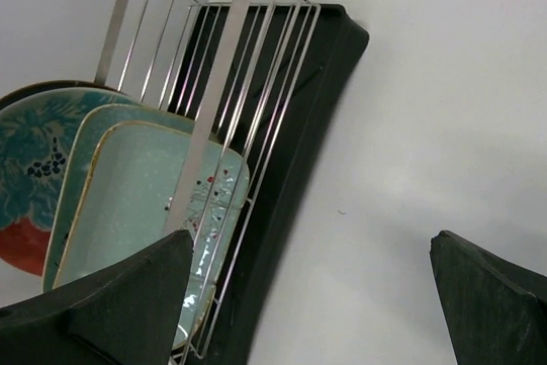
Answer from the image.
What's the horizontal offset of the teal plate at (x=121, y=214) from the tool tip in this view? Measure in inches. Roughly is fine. 7 inches left
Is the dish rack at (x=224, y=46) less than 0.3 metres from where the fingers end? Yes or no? yes
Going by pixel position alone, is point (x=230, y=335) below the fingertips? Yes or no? yes
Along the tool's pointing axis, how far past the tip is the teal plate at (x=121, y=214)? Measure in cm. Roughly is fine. 13 centimetres
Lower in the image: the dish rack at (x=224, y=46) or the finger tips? the finger tips
